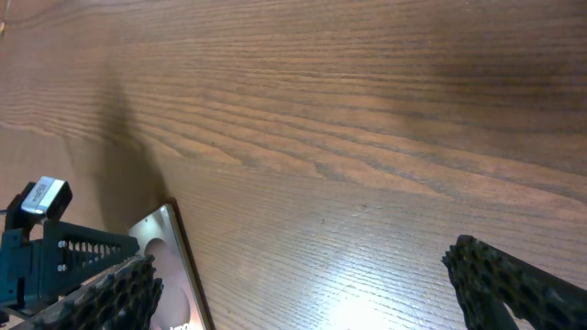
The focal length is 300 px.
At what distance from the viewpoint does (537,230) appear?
0.189 m

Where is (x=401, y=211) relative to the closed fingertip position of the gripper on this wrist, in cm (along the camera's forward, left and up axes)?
(13.3, -8.5, -0.2)

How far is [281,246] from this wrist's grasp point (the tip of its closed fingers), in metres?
0.181

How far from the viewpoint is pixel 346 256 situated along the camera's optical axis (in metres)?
0.243

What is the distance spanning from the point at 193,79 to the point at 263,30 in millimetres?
102

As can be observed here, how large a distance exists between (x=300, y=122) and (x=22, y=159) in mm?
536

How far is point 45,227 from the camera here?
25.9 centimetres

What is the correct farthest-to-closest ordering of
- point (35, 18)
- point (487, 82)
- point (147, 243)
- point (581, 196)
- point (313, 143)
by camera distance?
point (35, 18) > point (147, 243) > point (313, 143) > point (487, 82) > point (581, 196)

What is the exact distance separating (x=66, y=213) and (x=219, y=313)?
1.006 ft

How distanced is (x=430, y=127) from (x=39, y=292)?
331 millimetres

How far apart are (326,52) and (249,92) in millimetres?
87

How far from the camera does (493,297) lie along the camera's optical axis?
0.067 metres

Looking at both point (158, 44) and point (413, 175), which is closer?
point (413, 175)

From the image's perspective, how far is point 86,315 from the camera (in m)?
0.069

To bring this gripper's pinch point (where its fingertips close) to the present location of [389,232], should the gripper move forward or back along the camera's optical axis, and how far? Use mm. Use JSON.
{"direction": "forward", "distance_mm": 135}

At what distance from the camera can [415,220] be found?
0.729 ft

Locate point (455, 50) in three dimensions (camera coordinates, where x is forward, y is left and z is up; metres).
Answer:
(0.221, -0.123, 0.085)

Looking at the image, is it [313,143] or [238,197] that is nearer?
[313,143]

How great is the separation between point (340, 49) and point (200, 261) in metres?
0.253

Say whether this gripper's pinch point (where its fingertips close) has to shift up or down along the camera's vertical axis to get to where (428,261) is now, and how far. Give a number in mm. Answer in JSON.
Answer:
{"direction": "down", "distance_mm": 37}

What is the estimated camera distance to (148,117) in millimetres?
373

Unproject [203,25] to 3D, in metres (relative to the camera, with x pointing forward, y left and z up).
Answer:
(0.345, 0.102, 0.162)

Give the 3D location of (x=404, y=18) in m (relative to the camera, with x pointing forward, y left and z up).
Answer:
(0.241, -0.093, 0.118)

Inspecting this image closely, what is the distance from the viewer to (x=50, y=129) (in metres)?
0.481

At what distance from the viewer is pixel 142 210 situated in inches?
14.19

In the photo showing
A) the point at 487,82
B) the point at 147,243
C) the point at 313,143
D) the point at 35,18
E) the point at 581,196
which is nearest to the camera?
the point at 581,196

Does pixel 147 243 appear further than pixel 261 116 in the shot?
Yes
